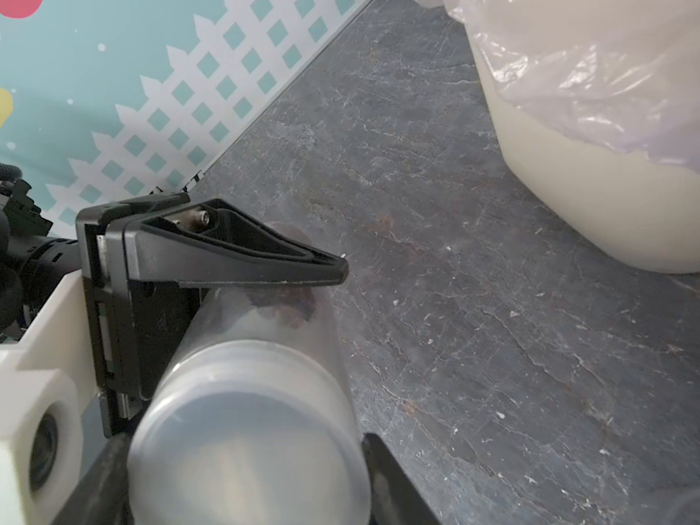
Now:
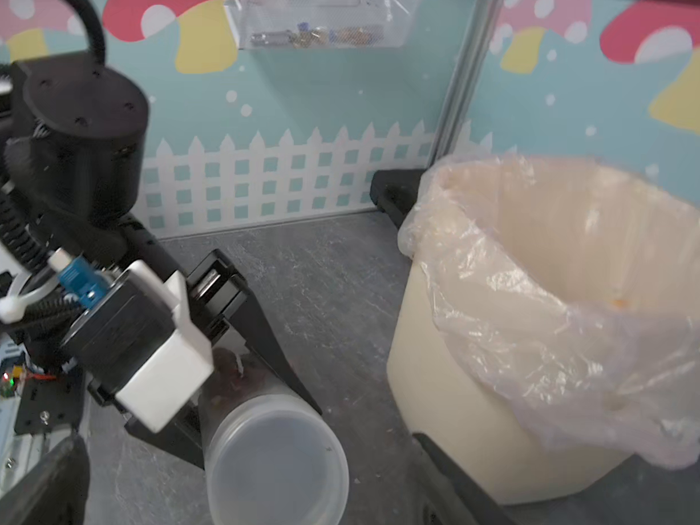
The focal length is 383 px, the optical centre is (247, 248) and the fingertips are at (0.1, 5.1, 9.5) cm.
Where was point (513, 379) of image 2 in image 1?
[684, 123]
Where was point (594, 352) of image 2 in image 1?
out of view
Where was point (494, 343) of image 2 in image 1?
[617, 77]
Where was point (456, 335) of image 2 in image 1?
[545, 98]
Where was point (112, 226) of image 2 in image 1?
[7, 280]
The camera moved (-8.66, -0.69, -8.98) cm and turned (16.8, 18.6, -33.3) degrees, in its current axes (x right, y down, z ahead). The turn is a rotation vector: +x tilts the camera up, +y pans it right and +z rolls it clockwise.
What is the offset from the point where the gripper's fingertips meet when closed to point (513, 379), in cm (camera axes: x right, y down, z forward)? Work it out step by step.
Match in image 1: (684, 123)
Lens distortion: small
Corrected for the turn = (684, 123) rotated by (-16.8, -18.6, 33.3) degrees = (452, 421)
Parallax in x = 452 - 513 = -61 px
Pixels from centre = 452 - 247 = 205 px
Depth = (focal length × move right - pixels from centre × move ahead) / parallax = (383 × (-8.66) - 205 × (-8.98)) / (-61) = (-3316.78 - (-1840.9)) / (-61) = -1475.88 / (-61) = 24.2 cm
Right of the camera ≈ 16.8 cm
Down from the camera ≈ 7.8 cm
From the fingertips = (right, down, depth) - fingertips = (16.8, 7.8, 24.2) - (0.1, 5.1, 9.5) = (16.7, 2.7, 14.7) cm
Would the fingertips close on that exact spot? no
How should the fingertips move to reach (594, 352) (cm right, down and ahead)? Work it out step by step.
Match in image 1: out of view, so can't triangulate
Depth by eye ≈ 21.2 cm
Right of the camera ≈ 19.2 cm
Down from the camera ≈ 5.4 cm
From the fingertips = (right, down, depth) - fingertips = (19.2, 5.4, 21.2) - (0.1, 5.1, 9.5) = (19.1, 0.3, 11.7) cm
Would the fingertips close on that exact spot? no
